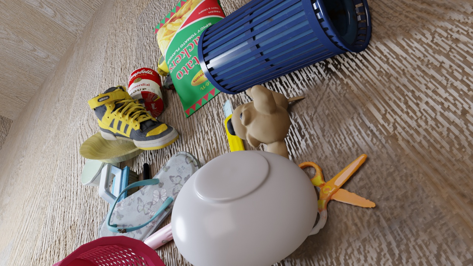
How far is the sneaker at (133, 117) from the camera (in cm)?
75.1
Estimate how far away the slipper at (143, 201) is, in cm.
62.6
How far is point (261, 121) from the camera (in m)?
0.44
